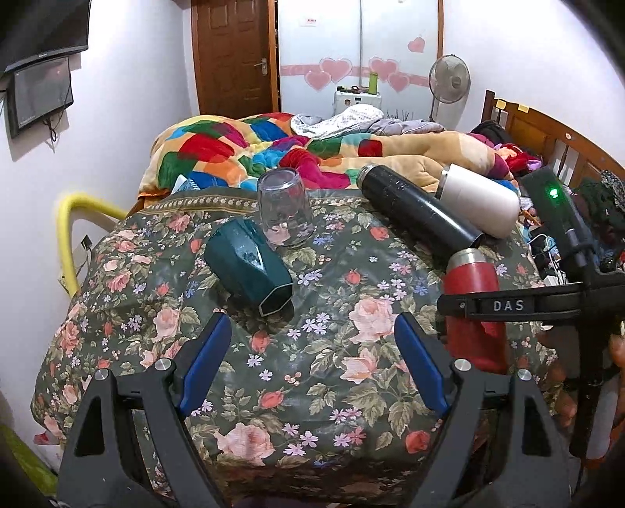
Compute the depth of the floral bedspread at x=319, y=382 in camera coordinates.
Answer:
The floral bedspread at x=319, y=382 sits about 0.183 metres away.
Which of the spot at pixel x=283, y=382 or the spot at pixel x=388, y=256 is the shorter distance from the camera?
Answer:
The closer one is the spot at pixel x=283, y=382.
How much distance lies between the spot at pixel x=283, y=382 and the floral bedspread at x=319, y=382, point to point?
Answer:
~0.031 metres
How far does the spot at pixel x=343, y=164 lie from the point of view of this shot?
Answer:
0.669 metres or so.
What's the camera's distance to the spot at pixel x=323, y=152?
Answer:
The spot at pixel x=323, y=152 sits about 0.729 metres away.
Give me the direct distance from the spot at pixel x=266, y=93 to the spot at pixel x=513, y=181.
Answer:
Somewhere around 2.399 metres.
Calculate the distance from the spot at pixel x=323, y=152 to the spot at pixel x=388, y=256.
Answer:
My estimate is 0.554 metres.
